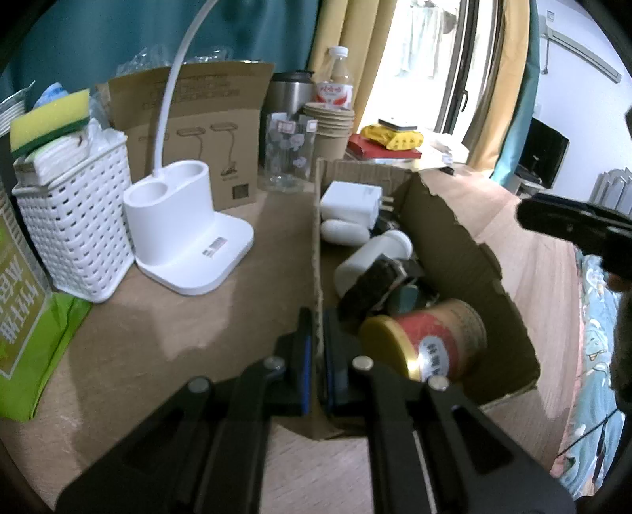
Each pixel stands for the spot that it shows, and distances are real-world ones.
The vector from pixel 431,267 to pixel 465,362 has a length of 5 inches.
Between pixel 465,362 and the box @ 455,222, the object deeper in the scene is the box @ 455,222.
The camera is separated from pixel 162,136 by 6 inches.
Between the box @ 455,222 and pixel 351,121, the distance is 8 inches.
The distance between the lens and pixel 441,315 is 5 inches.
